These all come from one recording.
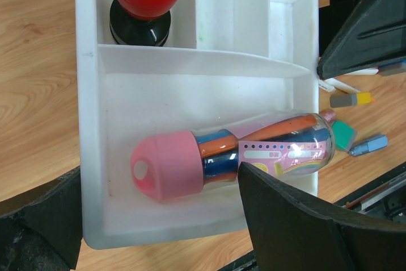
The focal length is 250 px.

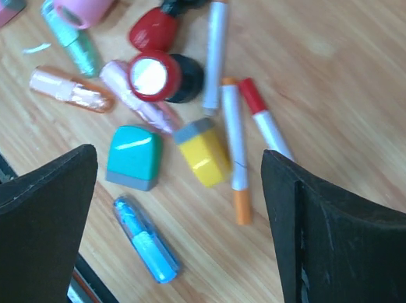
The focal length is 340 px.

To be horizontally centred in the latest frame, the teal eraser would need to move right.
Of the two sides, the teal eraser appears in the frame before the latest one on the right.
